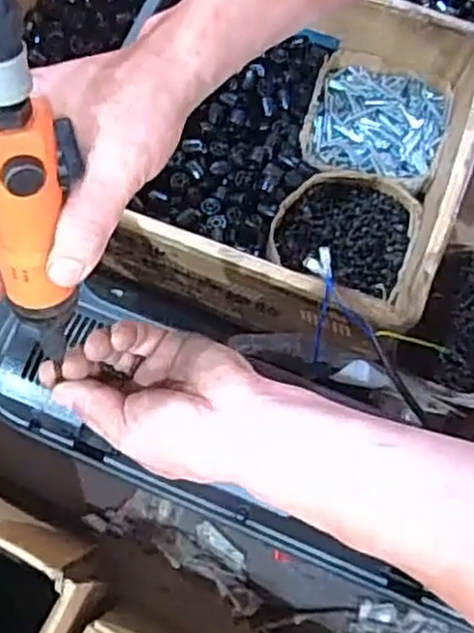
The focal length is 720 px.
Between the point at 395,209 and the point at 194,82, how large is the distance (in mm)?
452

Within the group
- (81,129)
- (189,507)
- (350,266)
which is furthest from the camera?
(350,266)

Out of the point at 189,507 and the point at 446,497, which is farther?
the point at 189,507

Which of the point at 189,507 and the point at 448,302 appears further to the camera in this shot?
the point at 448,302

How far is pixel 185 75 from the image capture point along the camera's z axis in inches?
14.04

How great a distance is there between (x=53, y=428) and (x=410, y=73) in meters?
0.576

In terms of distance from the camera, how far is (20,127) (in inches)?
11.70

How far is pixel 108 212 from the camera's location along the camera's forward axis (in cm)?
34.1

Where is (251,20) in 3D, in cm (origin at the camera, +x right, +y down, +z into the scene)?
(0.8, -15.7, 36.8)

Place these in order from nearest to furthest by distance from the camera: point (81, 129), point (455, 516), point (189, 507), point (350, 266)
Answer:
1. point (81, 129)
2. point (455, 516)
3. point (189, 507)
4. point (350, 266)

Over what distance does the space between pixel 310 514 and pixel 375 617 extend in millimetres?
174

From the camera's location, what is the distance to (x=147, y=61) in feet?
1.134

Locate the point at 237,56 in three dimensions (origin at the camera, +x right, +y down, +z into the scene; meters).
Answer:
(0.001, -0.141, 0.377)

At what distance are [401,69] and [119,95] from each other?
0.575 m

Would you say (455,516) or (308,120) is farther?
(308,120)

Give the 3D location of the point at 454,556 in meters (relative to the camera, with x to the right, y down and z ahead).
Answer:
(0.110, 0.121, 0.395)

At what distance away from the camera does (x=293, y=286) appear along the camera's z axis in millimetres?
633

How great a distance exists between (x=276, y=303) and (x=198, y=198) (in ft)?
0.533

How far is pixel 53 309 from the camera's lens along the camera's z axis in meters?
0.383

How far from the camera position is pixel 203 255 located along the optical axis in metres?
0.643

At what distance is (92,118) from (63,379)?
0.193 meters

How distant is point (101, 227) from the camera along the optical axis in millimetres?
344

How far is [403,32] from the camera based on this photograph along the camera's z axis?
2.512 ft
